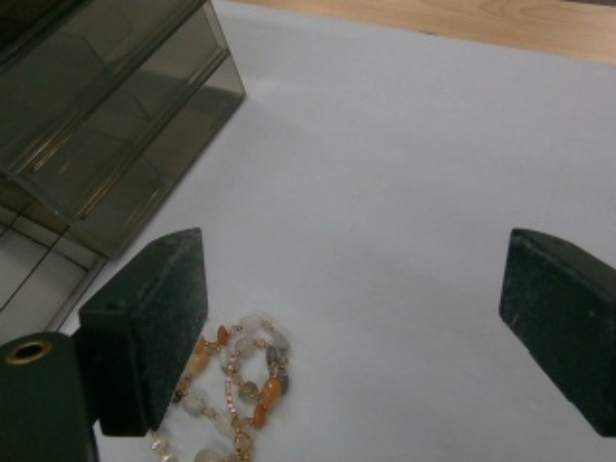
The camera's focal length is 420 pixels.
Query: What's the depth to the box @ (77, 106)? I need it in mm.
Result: Depth: 176 millimetres.
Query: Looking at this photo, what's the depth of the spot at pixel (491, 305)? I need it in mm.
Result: Maybe 170 millimetres.
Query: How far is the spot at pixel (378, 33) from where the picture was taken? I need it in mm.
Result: About 282 millimetres.
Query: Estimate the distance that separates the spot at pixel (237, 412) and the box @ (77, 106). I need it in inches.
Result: Just about 5.6 inches.
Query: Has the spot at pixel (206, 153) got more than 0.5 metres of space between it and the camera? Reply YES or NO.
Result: NO.
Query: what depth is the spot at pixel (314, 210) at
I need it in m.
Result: Around 0.214 metres.
